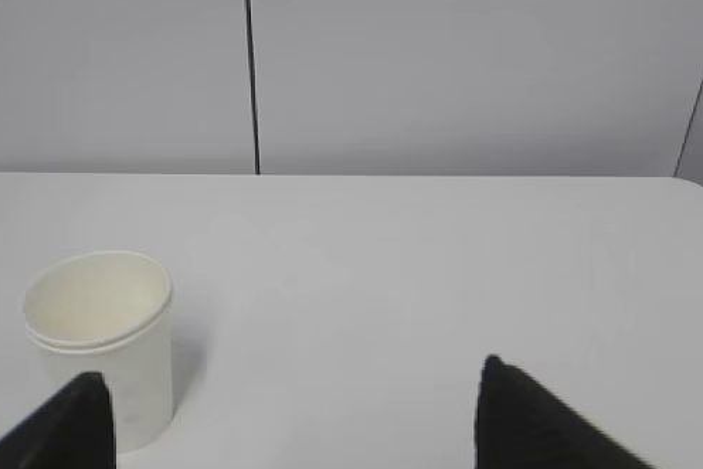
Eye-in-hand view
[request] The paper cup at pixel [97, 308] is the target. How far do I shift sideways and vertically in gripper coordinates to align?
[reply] left: 106 millimeters, down: 111 millimeters
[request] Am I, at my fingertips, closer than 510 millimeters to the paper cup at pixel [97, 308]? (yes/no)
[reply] yes
